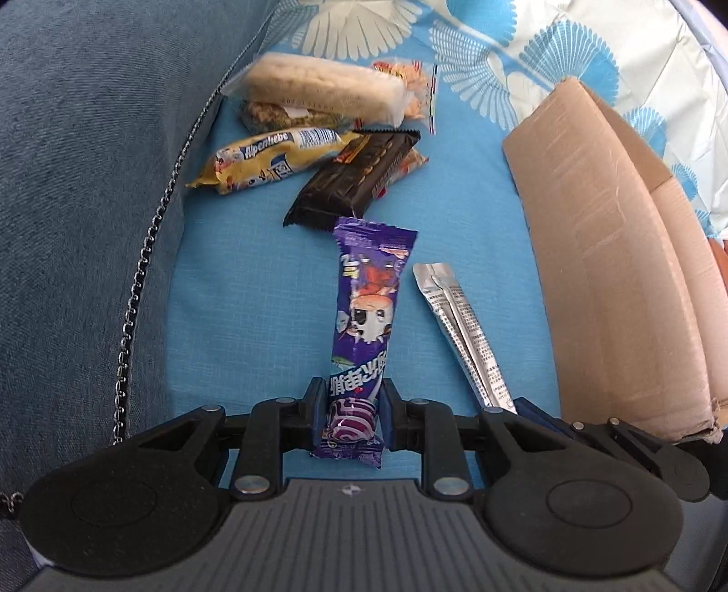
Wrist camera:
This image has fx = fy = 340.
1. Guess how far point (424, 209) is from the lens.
255 mm
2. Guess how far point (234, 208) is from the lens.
204 mm
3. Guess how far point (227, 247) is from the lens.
193 mm
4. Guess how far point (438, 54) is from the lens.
344 mm
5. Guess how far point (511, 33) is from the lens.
337 mm
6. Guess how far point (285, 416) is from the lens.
98 mm
